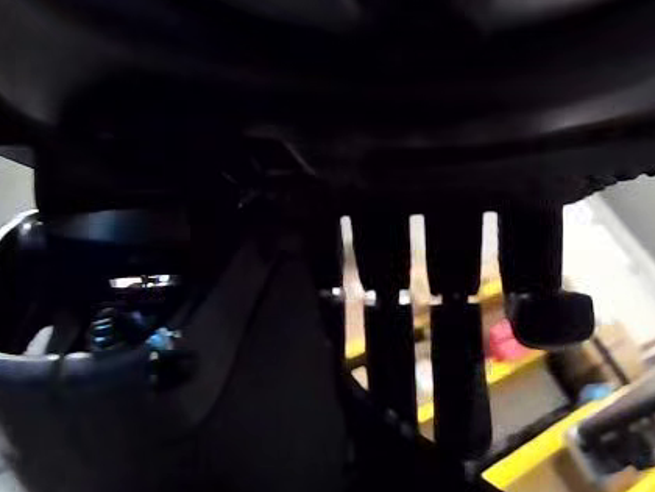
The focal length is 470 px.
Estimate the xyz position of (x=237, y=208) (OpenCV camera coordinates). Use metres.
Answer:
(-0.012, -0.005, 0.063)

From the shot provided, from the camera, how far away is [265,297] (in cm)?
6.1

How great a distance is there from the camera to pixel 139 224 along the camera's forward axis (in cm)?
6.5

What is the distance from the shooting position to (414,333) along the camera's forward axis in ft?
0.416

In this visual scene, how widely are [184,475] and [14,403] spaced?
19 mm

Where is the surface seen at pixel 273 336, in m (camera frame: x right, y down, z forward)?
(-0.007, 0.012, 0.061)

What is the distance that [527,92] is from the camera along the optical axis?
0.053 metres

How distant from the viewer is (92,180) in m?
0.065

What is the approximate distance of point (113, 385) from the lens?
1.96 inches

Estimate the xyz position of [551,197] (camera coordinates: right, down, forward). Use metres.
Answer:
(0.037, -0.008, 0.076)

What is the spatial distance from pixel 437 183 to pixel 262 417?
0.132ft

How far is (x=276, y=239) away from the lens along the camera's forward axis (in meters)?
0.064

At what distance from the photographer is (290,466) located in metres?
0.061

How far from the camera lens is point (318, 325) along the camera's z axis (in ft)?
0.216

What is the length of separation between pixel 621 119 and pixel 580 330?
7.2 cm

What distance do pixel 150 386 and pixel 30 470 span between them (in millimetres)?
17

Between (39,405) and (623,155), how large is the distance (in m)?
0.077
